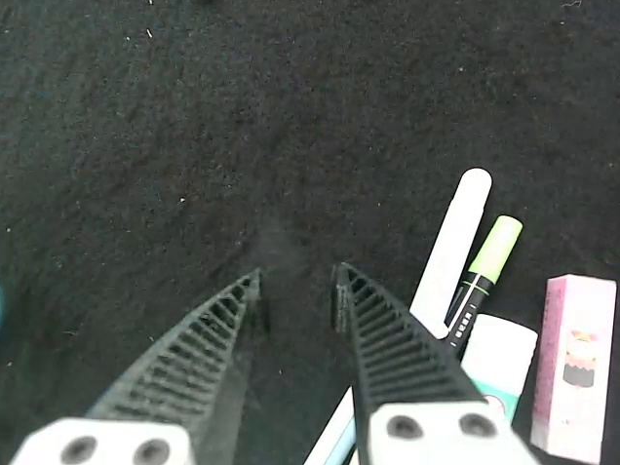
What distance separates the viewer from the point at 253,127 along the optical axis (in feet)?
0.632

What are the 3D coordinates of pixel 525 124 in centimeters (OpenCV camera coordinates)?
(8.8, -4.4, 17.8)

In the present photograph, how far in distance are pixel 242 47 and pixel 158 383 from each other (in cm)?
15.8

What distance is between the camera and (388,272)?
172mm

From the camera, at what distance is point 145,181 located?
19.3 cm

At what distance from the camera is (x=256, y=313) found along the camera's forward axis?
0.453 ft

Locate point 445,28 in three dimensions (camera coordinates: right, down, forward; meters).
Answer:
(0.060, -0.089, 0.192)

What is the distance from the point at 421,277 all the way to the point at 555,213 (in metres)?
0.057

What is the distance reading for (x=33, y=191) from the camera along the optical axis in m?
0.198

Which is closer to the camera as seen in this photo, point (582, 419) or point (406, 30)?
point (582, 419)

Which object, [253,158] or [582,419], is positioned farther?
[253,158]

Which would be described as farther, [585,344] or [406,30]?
[406,30]

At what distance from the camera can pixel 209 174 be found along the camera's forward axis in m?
0.190

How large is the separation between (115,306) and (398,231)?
0.119 meters

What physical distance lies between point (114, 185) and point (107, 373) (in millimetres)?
79

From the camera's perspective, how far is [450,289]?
6.20 inches

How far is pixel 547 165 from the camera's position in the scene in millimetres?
174

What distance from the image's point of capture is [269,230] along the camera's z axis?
18.1cm

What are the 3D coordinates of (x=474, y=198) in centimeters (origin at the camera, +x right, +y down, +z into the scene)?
(6.2, -1.3, 16.6)

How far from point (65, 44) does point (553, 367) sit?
0.250m

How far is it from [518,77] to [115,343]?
19.8 centimetres
